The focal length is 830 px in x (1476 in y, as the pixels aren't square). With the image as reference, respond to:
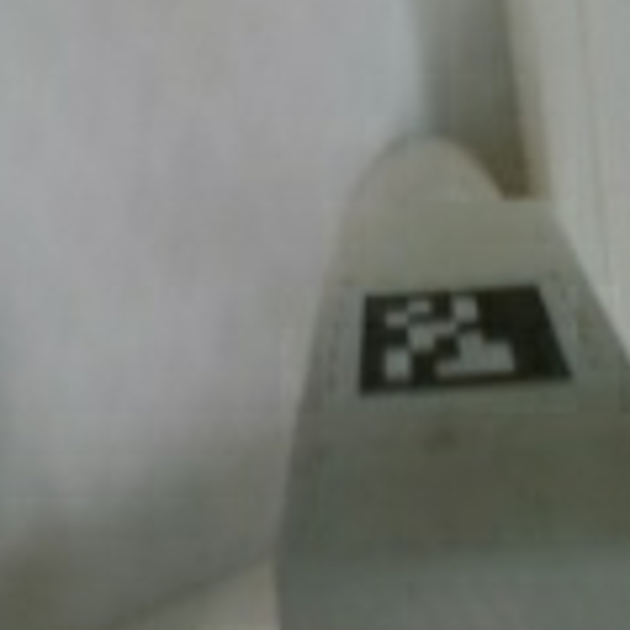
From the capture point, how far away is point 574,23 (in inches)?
4.57

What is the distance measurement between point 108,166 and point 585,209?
3.14 inches

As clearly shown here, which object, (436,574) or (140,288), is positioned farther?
(140,288)

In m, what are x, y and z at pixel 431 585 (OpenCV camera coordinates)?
(0.008, 0.011, 0.058)

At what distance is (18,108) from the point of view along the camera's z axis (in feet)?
0.48

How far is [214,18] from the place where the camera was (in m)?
0.14

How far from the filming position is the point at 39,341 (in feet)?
0.50

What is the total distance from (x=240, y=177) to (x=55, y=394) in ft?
0.13

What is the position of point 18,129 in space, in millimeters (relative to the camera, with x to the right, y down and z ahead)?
(-49, -18, 147)

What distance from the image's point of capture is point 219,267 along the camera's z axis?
149mm

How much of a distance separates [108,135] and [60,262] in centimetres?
1.5

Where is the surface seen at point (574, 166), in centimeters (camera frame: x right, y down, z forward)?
(3.8, -1.2, 11.9)

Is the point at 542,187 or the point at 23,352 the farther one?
the point at 23,352

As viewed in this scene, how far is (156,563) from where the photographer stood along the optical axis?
158 millimetres

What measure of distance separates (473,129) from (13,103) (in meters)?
0.08

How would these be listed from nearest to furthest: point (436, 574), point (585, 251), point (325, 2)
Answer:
point (436, 574)
point (585, 251)
point (325, 2)

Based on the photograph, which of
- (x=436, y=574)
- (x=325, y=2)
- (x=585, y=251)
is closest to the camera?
(x=436, y=574)

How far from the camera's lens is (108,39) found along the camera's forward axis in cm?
14.4

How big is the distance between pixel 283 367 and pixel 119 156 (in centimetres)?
3.5

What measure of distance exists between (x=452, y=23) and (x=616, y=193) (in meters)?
0.04

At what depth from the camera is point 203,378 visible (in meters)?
0.15

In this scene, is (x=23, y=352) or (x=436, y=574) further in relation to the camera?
(x=23, y=352)

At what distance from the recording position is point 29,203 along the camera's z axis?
149mm
